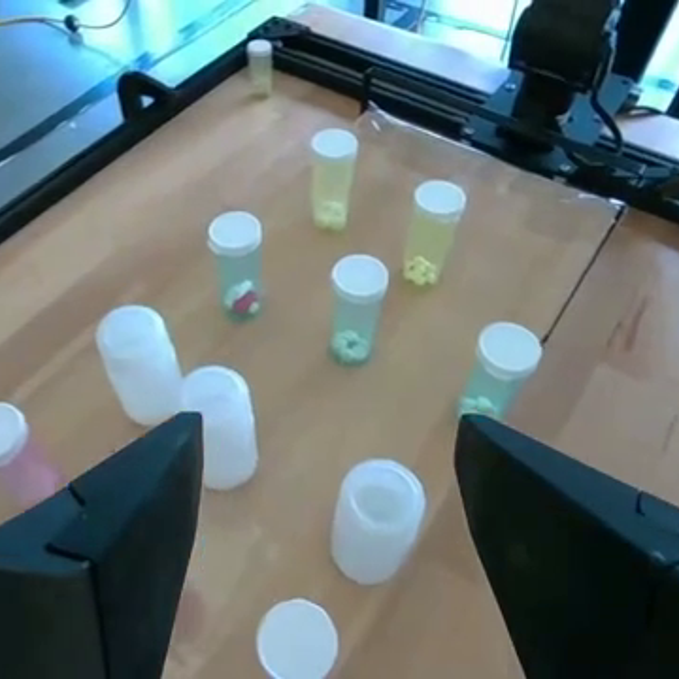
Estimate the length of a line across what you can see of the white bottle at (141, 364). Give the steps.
Physical span ≈ 3.2 cm
Endpoints: (107, 376), (175, 353)
Apparent span = √((175 − 107)² + (376 − 353)²) = 72 px
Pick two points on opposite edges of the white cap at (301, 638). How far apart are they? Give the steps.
Physical span ≈ 2.6 cm
Endpoints: (257, 638), (336, 638)
Apparent span = 336 − 257 = 79 px
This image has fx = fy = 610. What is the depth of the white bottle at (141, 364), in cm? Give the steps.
Depth = focal length × physical span / apparent span = 610 × 3.2 / 72 = 27.1 cm
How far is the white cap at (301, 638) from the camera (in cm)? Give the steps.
Depth = focal length × physical span / apparent span = 610 × 2.6 / 79 = 20.1 cm
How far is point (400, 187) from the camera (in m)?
0.418
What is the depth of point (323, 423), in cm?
31.2
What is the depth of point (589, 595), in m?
0.068
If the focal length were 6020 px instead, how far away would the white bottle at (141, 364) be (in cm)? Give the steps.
Depth = focal length × physical span / apparent span = 6020 × 3.2 / 72 = 267.6 cm
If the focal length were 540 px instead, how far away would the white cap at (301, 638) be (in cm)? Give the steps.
Depth = focal length × physical span / apparent span = 540 × 2.6 / 79 = 17.8 cm
